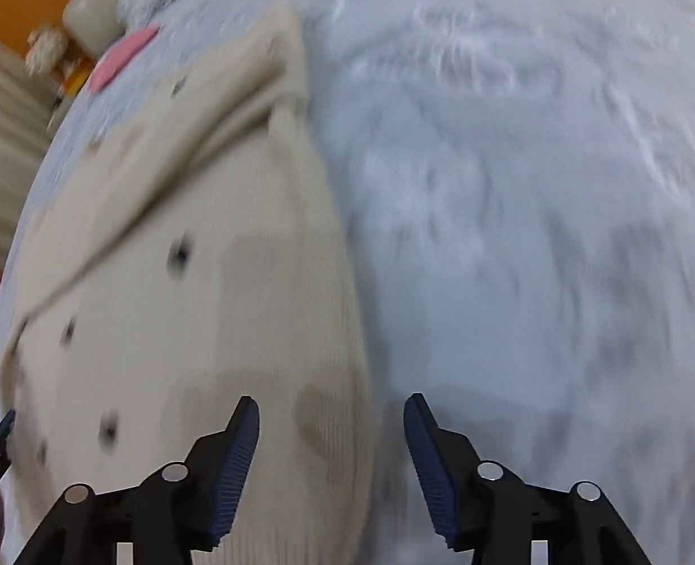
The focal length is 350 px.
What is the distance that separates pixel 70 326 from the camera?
0.23 m

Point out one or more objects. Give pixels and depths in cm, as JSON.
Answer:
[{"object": "sweater", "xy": [194, 254], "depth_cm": 19.4}, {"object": "bare bedspread", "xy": [554, 220], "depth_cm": 12.8}]

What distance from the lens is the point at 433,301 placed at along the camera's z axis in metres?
0.14

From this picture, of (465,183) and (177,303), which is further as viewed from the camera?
(177,303)

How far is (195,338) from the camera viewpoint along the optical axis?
0.17 metres

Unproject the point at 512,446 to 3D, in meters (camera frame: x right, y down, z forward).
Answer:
(0.060, 0.057, 0.105)

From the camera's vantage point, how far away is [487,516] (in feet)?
0.19

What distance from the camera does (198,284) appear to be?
0.18 meters

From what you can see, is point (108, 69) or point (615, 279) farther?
point (108, 69)

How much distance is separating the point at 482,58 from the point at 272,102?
0.14 metres

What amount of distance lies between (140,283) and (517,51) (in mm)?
292

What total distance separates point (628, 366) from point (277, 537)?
6.10 inches

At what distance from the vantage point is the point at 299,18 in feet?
0.94

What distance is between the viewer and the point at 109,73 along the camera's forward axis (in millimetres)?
613

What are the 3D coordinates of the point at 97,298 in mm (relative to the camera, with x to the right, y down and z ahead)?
(-198, 8, 228)

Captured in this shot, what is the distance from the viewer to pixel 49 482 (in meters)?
0.17

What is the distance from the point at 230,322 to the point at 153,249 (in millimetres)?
103
